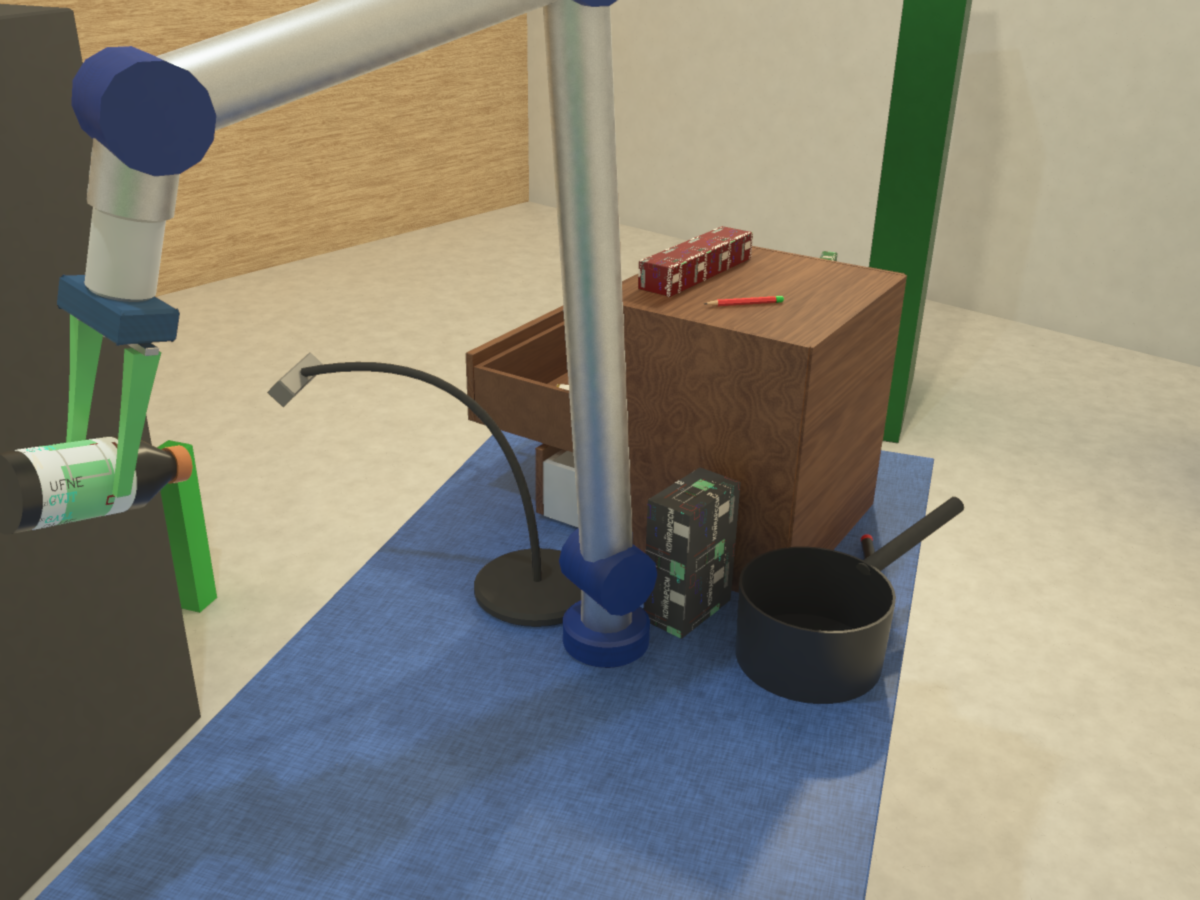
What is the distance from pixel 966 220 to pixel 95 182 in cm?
420.6

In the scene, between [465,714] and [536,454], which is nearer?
[465,714]

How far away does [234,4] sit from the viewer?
14.594 feet

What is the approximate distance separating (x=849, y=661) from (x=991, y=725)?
1301mm

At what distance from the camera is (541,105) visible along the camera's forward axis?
5.78 m

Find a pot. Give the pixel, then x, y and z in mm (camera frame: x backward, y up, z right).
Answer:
[822,605], at (-1333, -185, 265)

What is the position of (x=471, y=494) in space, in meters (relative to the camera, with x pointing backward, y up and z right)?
(-1.601, -0.064, -0.184)

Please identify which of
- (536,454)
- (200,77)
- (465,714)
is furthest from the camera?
(536,454)

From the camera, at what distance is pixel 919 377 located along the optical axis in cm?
396.1

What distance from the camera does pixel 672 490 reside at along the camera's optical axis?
50.28 inches

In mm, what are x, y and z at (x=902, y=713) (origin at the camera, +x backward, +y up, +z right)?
(-2338, -550, 631)

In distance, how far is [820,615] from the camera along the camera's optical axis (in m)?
1.34

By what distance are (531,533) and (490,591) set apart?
87 mm

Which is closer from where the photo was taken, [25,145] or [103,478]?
[103,478]

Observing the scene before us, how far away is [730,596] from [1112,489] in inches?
90.16

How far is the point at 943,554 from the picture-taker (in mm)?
2903

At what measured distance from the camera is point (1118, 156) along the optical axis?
13.261 ft

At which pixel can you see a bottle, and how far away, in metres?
(79,482), 0.833 metres

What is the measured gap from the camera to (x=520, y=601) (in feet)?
4.37
